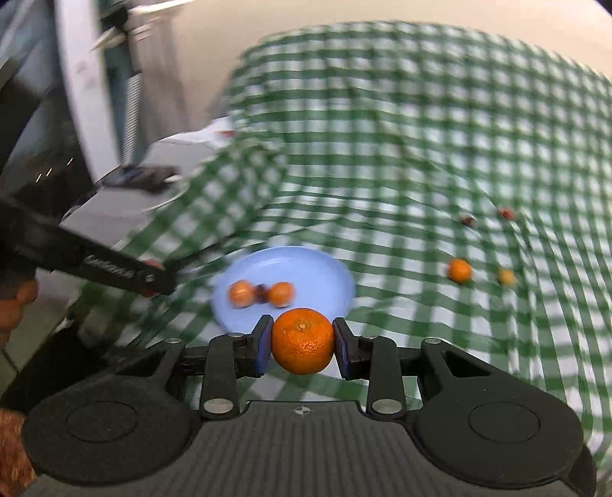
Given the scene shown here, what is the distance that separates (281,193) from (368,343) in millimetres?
629

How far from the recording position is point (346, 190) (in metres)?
0.68

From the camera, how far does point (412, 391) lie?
26.3 centimetres

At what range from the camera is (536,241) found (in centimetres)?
44.7

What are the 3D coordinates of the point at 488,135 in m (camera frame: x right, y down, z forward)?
(0.451, -0.292, 0.546)

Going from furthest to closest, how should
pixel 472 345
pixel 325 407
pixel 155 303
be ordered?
pixel 155 303 → pixel 472 345 → pixel 325 407

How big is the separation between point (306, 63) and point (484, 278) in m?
0.65

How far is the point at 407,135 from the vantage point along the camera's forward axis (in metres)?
0.61

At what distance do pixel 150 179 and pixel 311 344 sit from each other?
43.6 cm

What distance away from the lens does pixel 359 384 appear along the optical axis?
0.30 m

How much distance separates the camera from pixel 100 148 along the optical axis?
2.937 ft

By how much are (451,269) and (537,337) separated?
7.20 inches

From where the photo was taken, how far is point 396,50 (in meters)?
0.54

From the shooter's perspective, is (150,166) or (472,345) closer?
(472,345)

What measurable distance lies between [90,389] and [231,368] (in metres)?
0.04

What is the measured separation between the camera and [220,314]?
0.38 meters

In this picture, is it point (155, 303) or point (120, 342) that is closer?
point (120, 342)

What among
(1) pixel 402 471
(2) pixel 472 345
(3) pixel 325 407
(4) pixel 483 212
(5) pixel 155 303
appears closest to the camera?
(1) pixel 402 471

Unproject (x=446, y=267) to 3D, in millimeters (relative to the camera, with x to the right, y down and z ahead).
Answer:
(243, 19, 445)

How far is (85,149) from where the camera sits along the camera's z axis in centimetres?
85.3

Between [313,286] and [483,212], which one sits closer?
[313,286]

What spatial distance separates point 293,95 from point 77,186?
5.333ft

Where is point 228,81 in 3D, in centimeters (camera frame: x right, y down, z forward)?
(-22.8, -52.8, 72.8)
